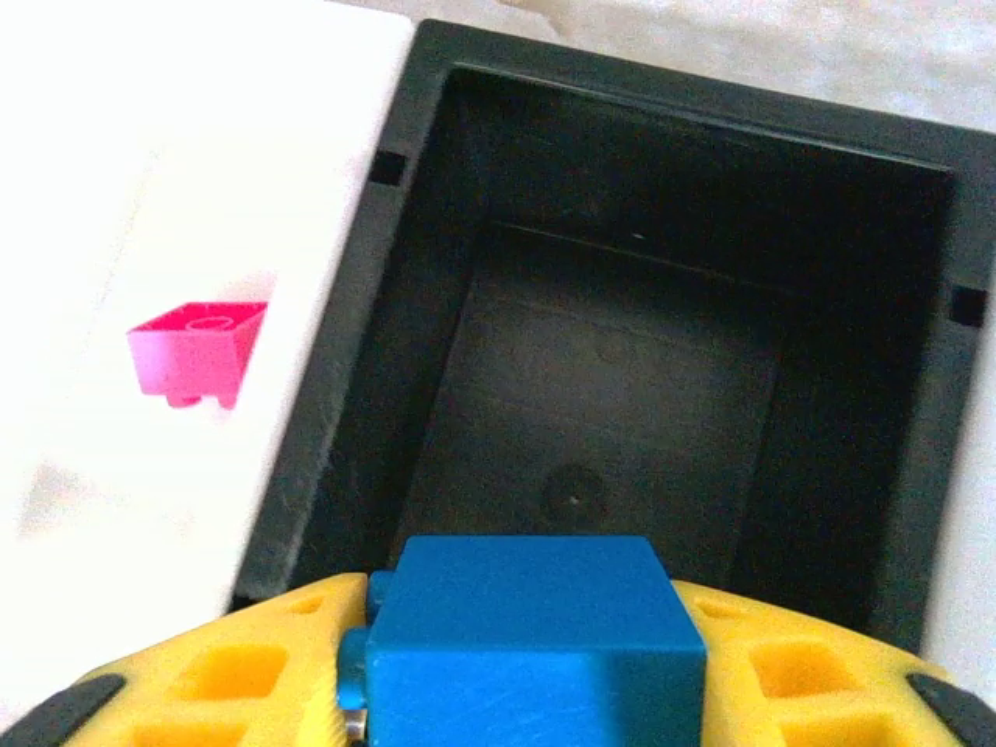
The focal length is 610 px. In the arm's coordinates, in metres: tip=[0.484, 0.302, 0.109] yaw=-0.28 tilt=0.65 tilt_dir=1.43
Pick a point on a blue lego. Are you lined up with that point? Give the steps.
Blue lego: at (529, 640)
Spot straight below the gripper: (502, 611)
Offset right in the image ≈ 0.006 m
Offset up in the image ≈ 0.002 m
Image right, in the arm's axes = (cos(yaw), sin(yaw)) = (cos(-0.28), sin(-0.28)) = (0.961, -0.276)
Image up, in the arm's axes = (-sin(yaw), cos(yaw)) = (0.276, 0.961)
Move = offset right × image right + offset up × image up = 0.006 × (0.961, -0.276) + 0.002 × (0.276, 0.961) = (0.006, 0.000) m
Goal = tip + move = (0.484, 0.302) + (0.006, 0.000) = (0.490, 0.302) m
Distance to move = √(0.006² + 0.000²) = 0.006 m
Lined up (within 0.02 m)? 0.006 < 0.02, so yes
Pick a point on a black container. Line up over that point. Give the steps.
Black container: at (621, 357)
Spot straight below the gripper: (502, 611)
Offset right in the image ≈ 0.029 m
Offset up in the image ≈ 0.059 m
Image right, in the arm's axes = (cos(yaw), sin(yaw)) = (cos(-0.28), sin(-0.28)) = (0.961, -0.276)
Image up, in the arm's axes = (-sin(yaw), cos(yaw)) = (0.276, 0.961)
Move = offset right × image right + offset up × image up = 0.029 × (0.961, -0.276) + 0.059 × (0.276, 0.961) = (0.044, 0.049) m
Goal = tip + move = (0.484, 0.302) + (0.044, 0.049) = (0.528, 0.351) m
Distance to move = √(0.044² + 0.049²) = 0.066 m
Lined up to begin with (within 0.02 m)? 0.066 ≥ 0.02, so no
